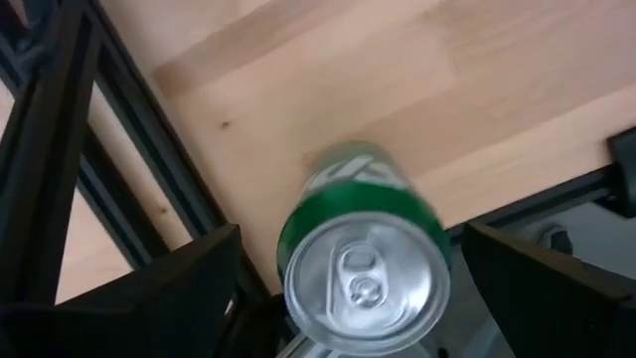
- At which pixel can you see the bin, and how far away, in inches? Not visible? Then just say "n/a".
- n/a
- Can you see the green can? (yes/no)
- yes
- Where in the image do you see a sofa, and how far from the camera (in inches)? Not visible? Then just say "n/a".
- n/a
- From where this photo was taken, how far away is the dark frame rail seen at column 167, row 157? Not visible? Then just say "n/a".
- 8.6 in
